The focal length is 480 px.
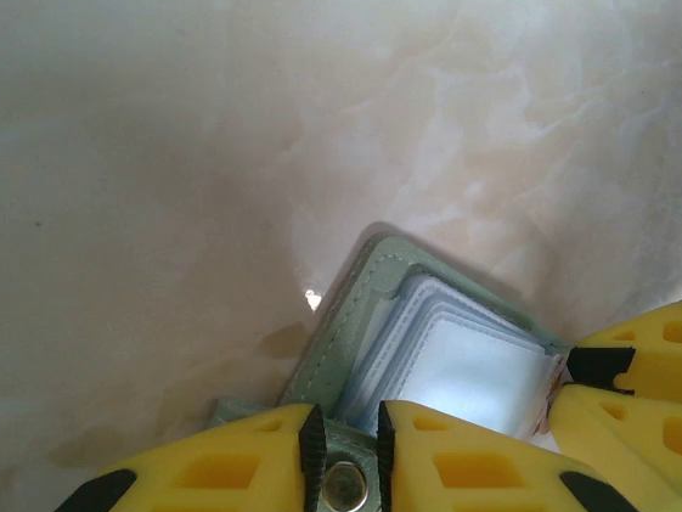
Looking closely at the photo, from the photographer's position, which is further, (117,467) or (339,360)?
(339,360)

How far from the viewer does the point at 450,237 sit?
0.10 metres

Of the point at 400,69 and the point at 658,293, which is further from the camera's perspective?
the point at 658,293

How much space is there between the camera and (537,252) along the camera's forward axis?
0.12 metres

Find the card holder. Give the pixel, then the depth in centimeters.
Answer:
(368, 304), 9.5 centimeters

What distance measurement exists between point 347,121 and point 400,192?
19 millimetres

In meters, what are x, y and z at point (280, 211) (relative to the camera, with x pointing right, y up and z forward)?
(-0.010, 0.008, 0.081)

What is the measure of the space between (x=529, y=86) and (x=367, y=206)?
0.05 m

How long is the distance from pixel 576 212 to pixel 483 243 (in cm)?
3.6

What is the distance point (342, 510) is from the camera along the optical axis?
97 millimetres

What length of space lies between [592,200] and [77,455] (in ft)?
0.44

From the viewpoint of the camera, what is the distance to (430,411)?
8.3 centimetres

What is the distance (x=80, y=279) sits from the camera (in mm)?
67

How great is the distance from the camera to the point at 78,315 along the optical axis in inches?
2.71

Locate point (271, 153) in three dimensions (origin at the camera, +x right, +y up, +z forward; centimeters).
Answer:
(-1.1, 1.6, 7.7)

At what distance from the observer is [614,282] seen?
0.15 meters

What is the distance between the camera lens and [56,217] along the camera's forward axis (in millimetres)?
63

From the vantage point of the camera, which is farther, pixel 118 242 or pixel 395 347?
pixel 395 347
